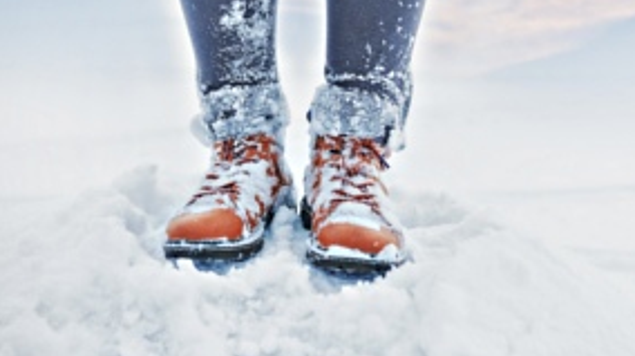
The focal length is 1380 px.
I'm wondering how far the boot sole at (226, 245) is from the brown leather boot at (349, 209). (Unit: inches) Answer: My estimate is 5.7 in.
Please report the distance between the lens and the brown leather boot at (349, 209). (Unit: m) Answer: The camera is 1.563 m from the brown leather boot at (349, 209).
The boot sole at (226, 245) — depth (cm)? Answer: About 155.8 cm from the camera.
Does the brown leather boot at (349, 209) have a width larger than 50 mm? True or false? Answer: true
